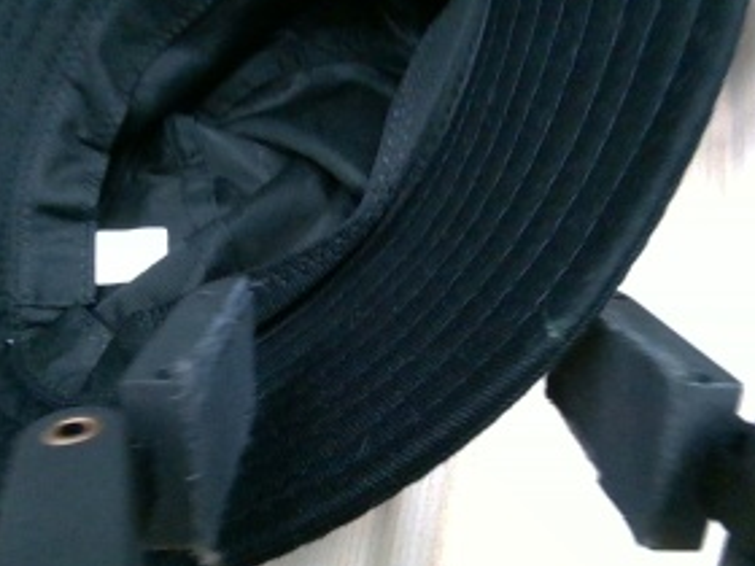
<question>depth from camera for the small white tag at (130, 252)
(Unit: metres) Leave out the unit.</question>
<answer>0.237</answer>
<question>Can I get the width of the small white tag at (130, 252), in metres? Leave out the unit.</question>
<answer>0.029</answer>
